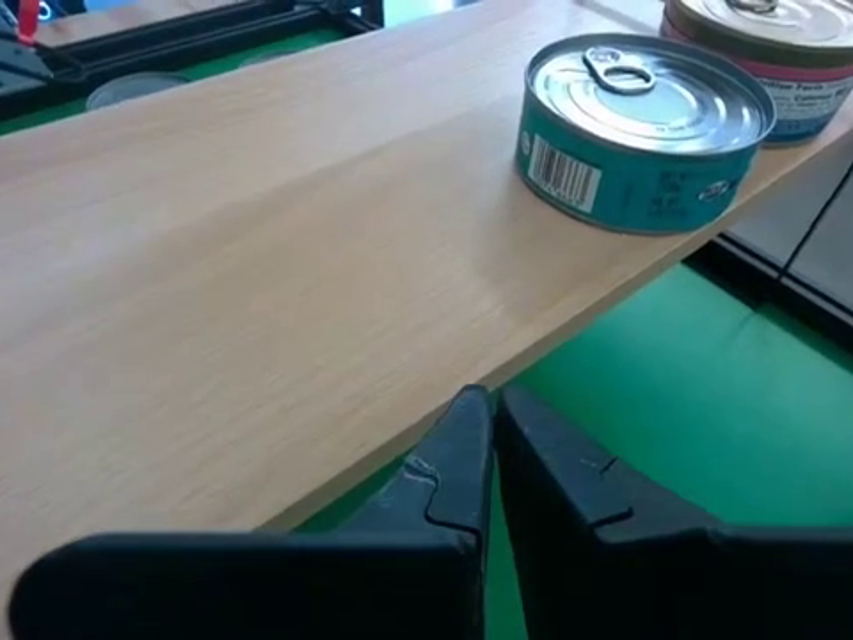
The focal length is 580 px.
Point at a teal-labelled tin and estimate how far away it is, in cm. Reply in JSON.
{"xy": [647, 132], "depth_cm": 18.3}
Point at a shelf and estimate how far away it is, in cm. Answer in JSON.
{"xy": [240, 267], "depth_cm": 17.9}
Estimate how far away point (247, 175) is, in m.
0.210
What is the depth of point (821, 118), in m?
0.231
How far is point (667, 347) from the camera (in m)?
0.357
